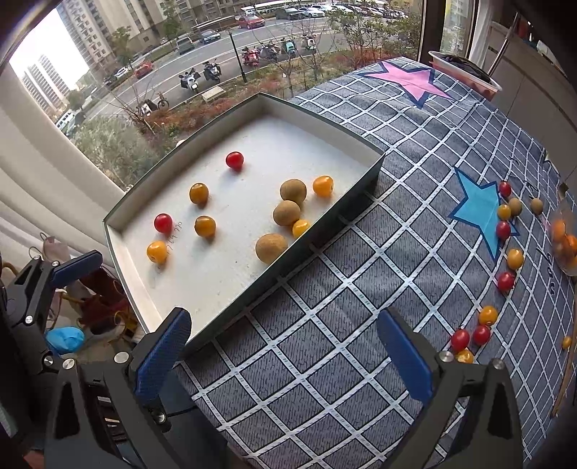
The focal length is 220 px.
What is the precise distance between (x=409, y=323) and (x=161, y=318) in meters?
0.242

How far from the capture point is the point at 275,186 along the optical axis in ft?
0.776

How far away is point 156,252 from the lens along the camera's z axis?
205mm

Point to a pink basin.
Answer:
(464, 75)

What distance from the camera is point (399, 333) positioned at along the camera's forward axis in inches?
3.25

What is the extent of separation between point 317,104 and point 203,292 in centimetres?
31.0

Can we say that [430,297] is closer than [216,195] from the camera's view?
Yes

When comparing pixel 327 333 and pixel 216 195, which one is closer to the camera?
pixel 327 333

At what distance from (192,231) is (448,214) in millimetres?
287

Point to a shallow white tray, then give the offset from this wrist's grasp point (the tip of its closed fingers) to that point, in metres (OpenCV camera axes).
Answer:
(322,222), offset (0.034, -0.058, 0.066)

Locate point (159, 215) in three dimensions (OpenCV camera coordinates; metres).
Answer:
(-0.139, -0.035, 0.221)

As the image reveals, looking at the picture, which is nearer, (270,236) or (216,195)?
(270,236)

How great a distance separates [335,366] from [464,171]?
11.36 inches

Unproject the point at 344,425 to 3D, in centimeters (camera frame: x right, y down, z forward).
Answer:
(5.4, 15.5, 14.1)

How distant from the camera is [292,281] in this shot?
0.199 meters

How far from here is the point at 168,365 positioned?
79mm

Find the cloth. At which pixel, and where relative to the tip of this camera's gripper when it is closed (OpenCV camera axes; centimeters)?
(325, 361), offset (3.5, 6.0, 3.8)

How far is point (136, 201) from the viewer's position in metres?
0.249

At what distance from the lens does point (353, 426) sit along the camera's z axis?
13.9 centimetres

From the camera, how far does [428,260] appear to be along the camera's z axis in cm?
18.3
